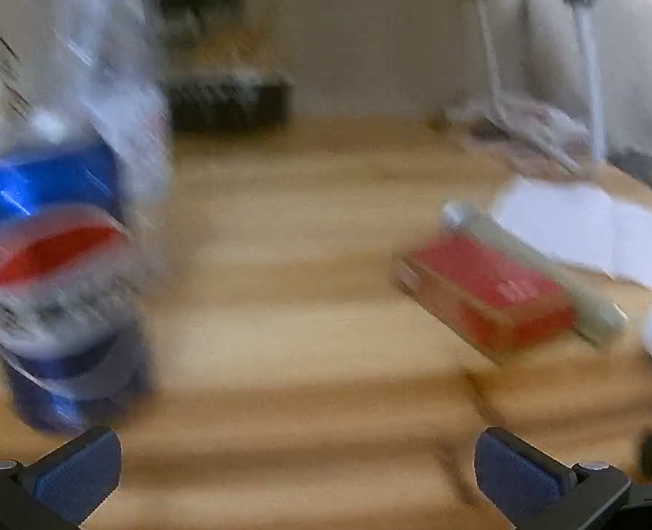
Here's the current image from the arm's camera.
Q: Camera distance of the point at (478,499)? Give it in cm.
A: About 16.9 cm
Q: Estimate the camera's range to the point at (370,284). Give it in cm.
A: About 30.1 cm
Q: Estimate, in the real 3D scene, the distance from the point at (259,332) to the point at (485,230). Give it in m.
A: About 0.149 m
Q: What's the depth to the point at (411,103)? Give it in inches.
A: About 27.2 in
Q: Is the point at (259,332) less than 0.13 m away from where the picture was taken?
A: No
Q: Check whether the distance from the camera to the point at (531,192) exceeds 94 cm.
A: No
